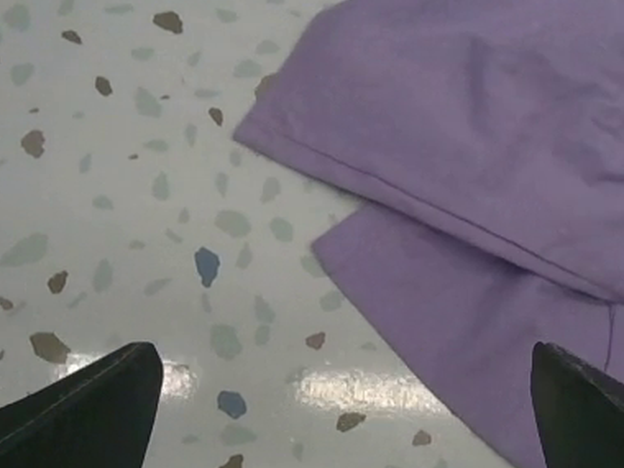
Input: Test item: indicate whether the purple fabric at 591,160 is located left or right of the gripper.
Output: right
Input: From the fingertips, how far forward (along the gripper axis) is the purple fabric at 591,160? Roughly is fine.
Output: 21 centimeters
